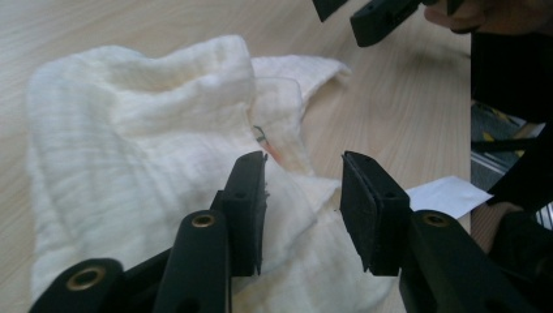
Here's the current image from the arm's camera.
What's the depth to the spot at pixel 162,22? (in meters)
0.220 meters
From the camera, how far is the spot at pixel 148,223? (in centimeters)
9.9 centimeters
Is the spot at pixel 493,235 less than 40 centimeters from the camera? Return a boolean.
true
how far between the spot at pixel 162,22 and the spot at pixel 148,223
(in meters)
0.182 meters
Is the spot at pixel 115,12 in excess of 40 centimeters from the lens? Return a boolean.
false
